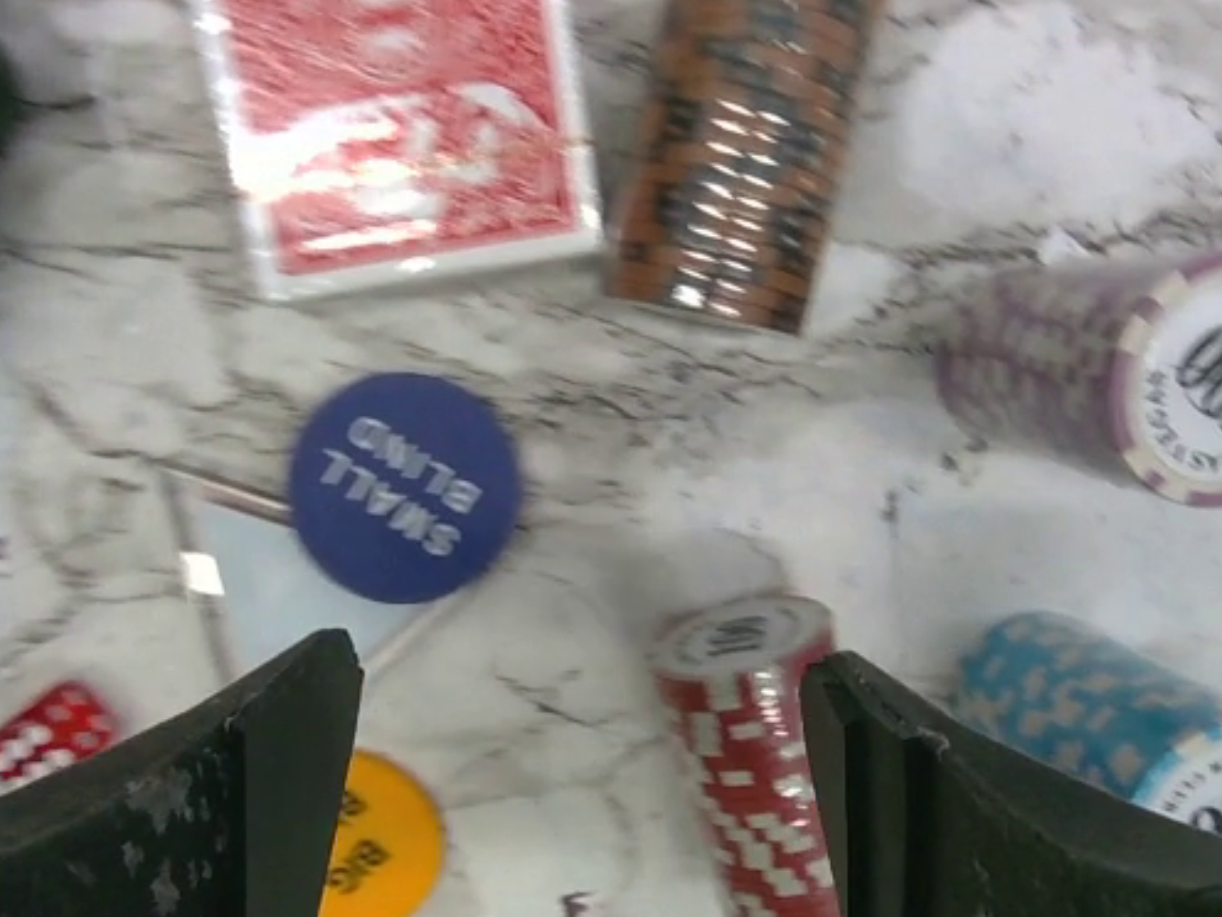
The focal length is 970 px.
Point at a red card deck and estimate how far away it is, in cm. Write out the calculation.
Location: (397, 89)
Edges: (222, 128), (575, 75)
Size in the image = √((575 − 222)² + (128 − 75)²) = 357 px
Real size ≈ 6.4 cm
Depth = focal length × real size / size in the image = 970 × 6.4 / 357 = 17.4 cm
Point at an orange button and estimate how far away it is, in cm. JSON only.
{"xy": [385, 864], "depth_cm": 22.5}
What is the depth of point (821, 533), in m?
0.218
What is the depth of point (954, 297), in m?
0.208
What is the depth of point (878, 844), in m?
0.117
